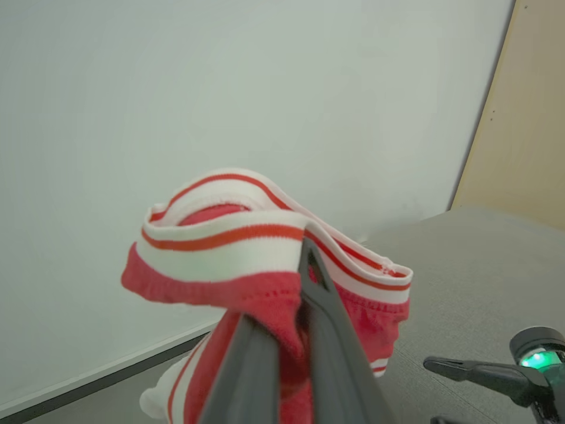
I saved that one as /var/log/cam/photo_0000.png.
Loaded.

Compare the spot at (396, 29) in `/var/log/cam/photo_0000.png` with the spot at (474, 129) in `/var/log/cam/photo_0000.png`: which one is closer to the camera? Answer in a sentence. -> The spot at (396, 29) in `/var/log/cam/photo_0000.png` is nearer.
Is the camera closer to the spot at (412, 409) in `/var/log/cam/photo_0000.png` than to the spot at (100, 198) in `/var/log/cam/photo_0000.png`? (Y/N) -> Y
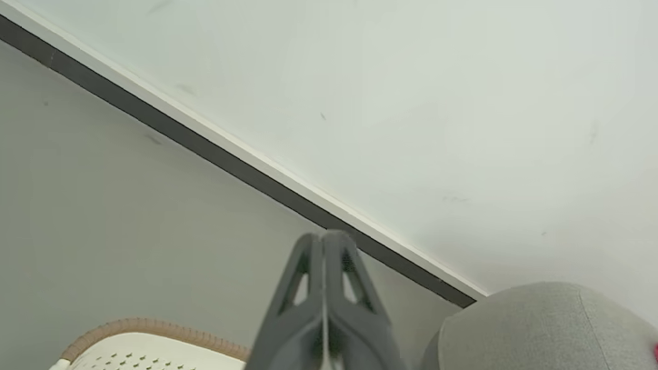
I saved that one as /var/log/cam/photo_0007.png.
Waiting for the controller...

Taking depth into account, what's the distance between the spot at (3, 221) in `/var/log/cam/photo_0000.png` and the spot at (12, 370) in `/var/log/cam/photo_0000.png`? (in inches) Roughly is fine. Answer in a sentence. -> I get 13 inches.
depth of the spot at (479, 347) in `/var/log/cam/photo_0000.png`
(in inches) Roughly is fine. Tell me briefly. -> Approximately 18 inches.
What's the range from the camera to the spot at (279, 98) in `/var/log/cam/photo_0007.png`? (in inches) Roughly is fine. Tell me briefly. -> 28 inches or so.
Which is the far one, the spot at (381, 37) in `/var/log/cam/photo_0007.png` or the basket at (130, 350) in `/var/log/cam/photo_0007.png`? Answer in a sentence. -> The spot at (381, 37) in `/var/log/cam/photo_0007.png` sits farther back.
